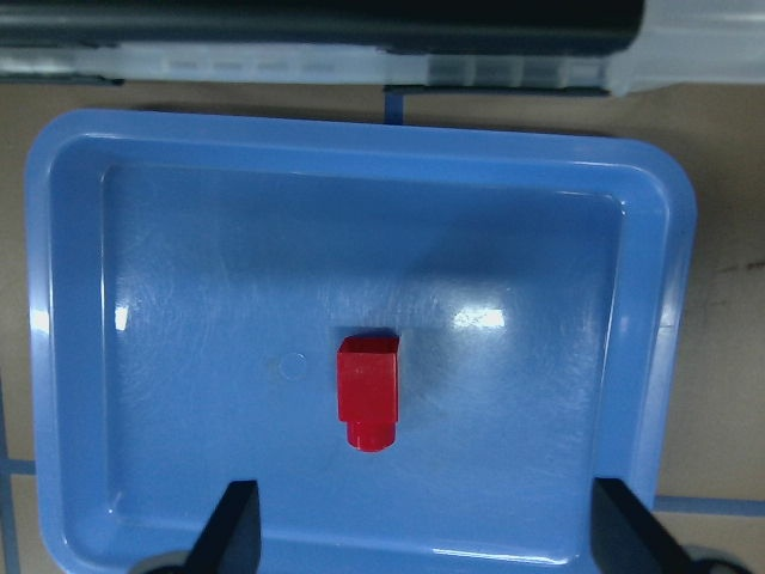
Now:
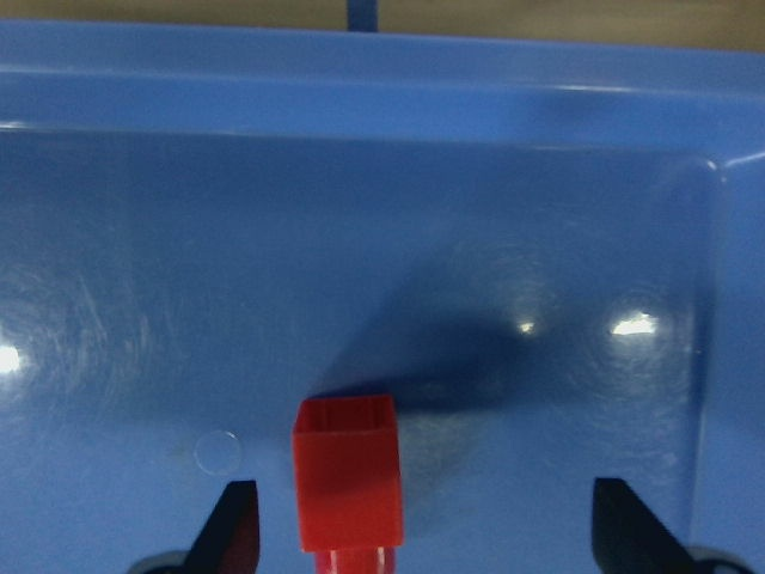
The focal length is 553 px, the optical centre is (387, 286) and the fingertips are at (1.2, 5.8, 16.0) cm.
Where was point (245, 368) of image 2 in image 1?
[311, 316]
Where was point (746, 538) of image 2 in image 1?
[624, 445]
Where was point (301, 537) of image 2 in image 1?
[339, 413]
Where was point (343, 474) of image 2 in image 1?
[365, 377]
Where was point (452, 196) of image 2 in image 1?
[445, 216]
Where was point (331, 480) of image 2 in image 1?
[357, 381]
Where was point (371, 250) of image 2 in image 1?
[392, 248]
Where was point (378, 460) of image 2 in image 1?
[386, 371]
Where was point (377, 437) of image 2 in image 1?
[387, 358]
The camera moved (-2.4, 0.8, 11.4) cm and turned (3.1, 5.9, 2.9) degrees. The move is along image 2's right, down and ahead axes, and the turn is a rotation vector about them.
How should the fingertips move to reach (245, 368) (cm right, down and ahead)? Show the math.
Same point in image 1: (311, 316)
Lens distortion: small
Without the rotation = (311, 316) rotated by (-3.1, -5.9, -2.9) degrees = (254, 352)
Parallax in y = 352 - 368 = -16 px
Pixels from centre = 352 - 286 = 66 px
Depth = (focal length · move down - pixels from centre · move ahead) / parallax = (553 · 0.8 - 66 · 11.4) / (-16) = (442.4 - 752.4) / (-16) = -310 / (-16) = 19.4 cm
Right of the camera = (x - centre x) · depth / focal length = (245 - 387) · 19.4 / 553 = -5.0 cm
Down from the camera = (y - centre y) · depth / focal length = (368 - 286) · 19.4 / 553 = 2.9 cm
From the fingertips = (right, down, depth) - fingertips = (-5.0, 2.9, 19.4) - (1.2, 5.8, 16.0) = (-6.2, -2.9, 3.4) cm
Between the fingers? no
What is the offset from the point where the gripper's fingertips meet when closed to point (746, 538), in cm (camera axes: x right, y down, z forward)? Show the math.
Same point in image 1: (624, 445)
Lens distortion: small
Without the rotation = (624, 445) rotated by (-3.1, -5.9, -2.9) degrees = (571, 461)
Parallax in x = 571 - 746 = -175 px
Pixels from centre = 571 - 387 = 184 px
Depth = (focal length · move right - pixels from centre · move ahead) / parallax = (553 · (-2.4) - 184 · 11.4) / (-175) = (-1327.2 - 2097.6) / (-175) = -3424.8 / (-175) = 19.6 cm
Right of the camera = (x - centre x) · depth / focal length = (746 - 387) · 19.6 / 553 = 12.7 cm
Down from the camera = (y - centre y) · depth / focal length = (538 - 286) · 19.6 / 553 = 8.9 cm
From the fingertips = (right, down, depth) - fingertips = (12.7, 8.9, 19.6) - (1.2, 5.8, 16.0) = (11.5, 3.1, 3.6) cm
Between the fingers? no
